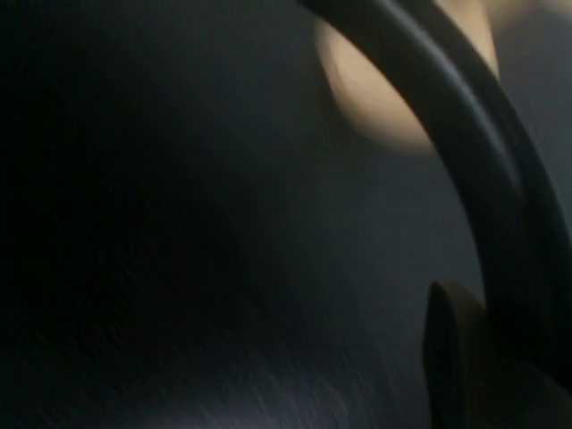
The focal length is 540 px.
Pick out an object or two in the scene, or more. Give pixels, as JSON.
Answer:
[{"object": "headband", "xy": [465, 144]}]

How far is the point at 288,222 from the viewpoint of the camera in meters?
0.254
